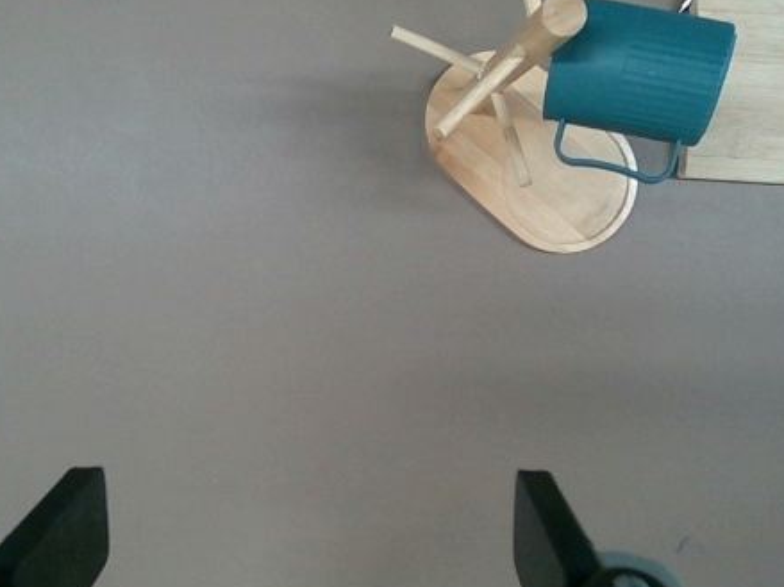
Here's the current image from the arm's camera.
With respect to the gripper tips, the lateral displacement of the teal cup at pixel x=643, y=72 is 6.9 in to the right.
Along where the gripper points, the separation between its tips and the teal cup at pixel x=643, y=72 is 9.6 in.
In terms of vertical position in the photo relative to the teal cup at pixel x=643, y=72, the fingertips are further down.
